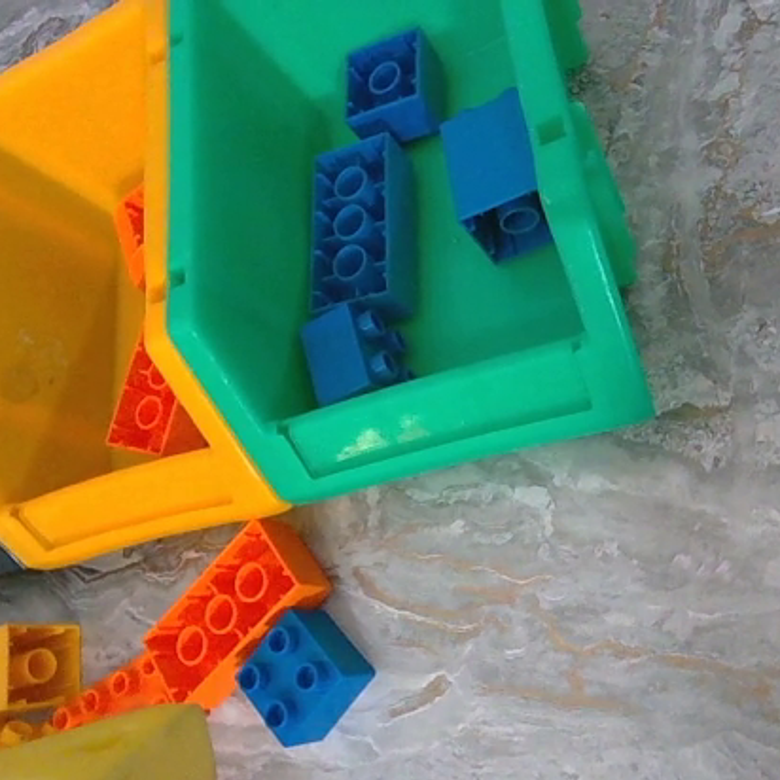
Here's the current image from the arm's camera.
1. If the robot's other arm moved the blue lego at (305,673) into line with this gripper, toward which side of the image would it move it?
right
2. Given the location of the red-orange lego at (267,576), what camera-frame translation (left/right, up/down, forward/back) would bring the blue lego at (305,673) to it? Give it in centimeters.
left: 1.7 cm; up: 2.8 cm; forward: 1.7 cm
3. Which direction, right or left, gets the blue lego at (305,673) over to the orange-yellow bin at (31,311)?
left
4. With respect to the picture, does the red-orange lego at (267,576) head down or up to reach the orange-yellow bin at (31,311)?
up
